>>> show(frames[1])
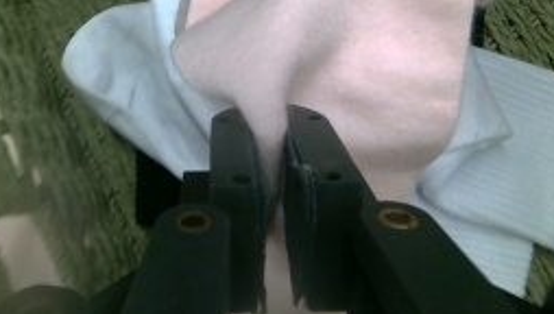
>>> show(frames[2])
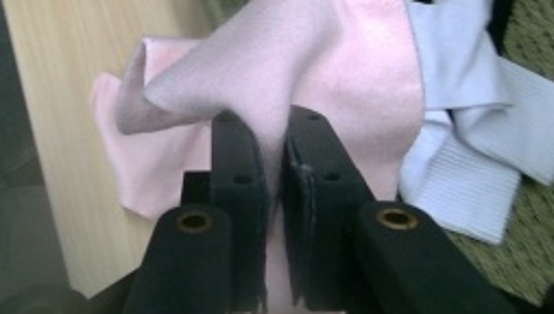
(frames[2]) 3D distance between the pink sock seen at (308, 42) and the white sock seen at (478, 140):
9.4 inches
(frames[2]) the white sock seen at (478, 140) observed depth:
12.6 inches
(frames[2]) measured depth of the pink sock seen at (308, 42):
4.5 inches
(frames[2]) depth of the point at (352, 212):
3.1 inches
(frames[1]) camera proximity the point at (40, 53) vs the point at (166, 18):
The point at (166, 18)
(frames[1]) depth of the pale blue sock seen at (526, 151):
7.9 inches
